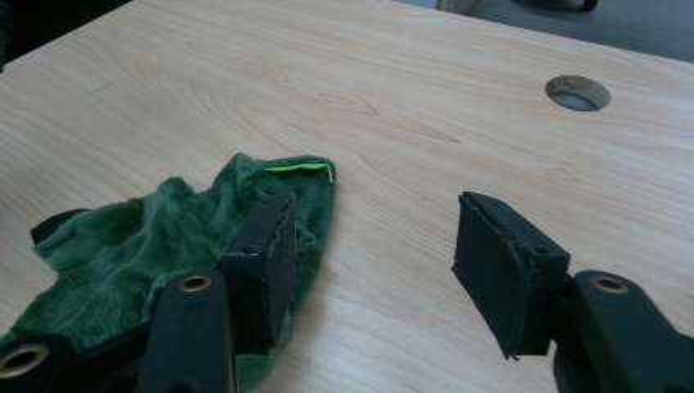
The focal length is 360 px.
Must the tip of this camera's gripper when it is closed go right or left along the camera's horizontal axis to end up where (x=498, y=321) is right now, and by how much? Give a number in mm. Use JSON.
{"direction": "right", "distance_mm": 25}

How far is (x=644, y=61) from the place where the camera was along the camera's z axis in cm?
31.7

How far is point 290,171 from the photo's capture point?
23.3cm

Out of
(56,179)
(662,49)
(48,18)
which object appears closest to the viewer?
(56,179)

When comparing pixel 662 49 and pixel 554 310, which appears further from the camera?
pixel 662 49

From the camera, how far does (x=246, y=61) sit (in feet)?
1.211

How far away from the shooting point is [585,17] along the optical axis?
136.9cm

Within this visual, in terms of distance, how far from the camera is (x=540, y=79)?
1.028 feet

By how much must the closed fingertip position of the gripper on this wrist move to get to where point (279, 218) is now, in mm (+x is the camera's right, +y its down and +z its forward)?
(-25, -1, -26)

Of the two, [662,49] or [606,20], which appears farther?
[606,20]

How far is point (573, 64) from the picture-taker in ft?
1.058

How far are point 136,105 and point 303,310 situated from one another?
26.8cm

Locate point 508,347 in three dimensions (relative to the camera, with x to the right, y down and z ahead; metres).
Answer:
(0.034, 0.032, 0.075)

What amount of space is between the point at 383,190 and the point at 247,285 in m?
0.187

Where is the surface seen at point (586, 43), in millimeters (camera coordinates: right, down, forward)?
(232, -147, 340)

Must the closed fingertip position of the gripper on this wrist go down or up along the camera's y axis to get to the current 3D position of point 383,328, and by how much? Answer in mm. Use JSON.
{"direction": "down", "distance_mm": 65}

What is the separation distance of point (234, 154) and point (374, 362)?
0.617 feet

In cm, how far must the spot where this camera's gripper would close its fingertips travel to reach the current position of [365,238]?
11.8

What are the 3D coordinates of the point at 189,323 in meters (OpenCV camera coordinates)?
(-0.026, 0.021, 0.057)

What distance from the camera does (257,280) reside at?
71 mm

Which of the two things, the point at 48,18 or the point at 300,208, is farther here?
the point at 48,18

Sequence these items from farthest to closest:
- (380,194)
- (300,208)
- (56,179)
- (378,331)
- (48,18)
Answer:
(48,18), (56,179), (380,194), (300,208), (378,331)

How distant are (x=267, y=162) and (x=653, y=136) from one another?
283mm

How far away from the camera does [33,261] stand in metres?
0.237

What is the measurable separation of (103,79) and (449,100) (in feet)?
1.154

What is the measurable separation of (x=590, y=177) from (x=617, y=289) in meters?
0.218

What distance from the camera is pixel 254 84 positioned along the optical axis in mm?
342
